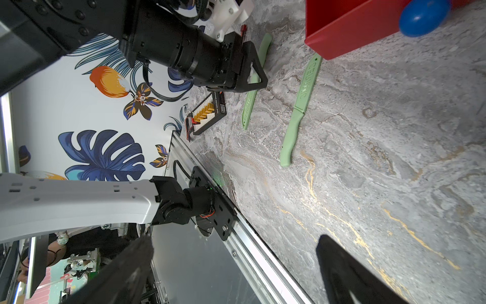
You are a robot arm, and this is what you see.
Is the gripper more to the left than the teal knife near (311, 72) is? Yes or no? Yes
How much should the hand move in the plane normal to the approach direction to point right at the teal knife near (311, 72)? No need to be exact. Move 11 centimeters right and 7 centimeters up.
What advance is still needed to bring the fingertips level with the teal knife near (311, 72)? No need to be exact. 21 centimeters or so.
